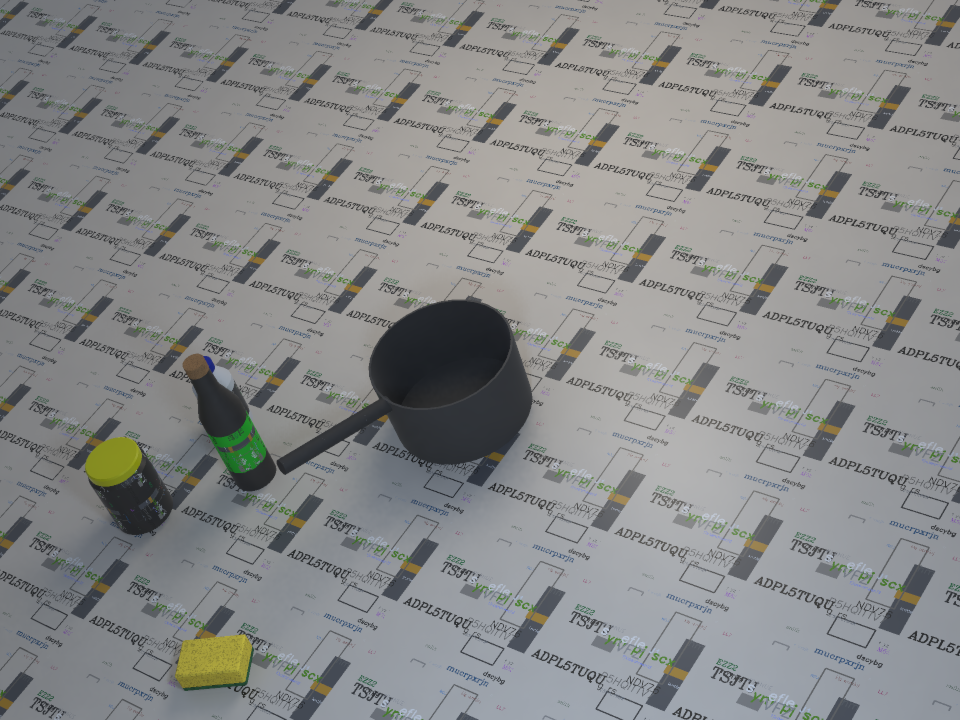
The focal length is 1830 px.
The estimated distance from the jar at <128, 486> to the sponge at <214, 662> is 30 centimetres.
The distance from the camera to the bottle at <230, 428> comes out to 242 centimetres.
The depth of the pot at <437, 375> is 256 centimetres.
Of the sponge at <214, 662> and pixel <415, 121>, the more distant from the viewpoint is pixel <415, 121>.
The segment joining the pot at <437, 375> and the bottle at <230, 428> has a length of 31 centimetres.
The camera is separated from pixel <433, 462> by 245 centimetres.
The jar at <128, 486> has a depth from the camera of 244 centimetres.
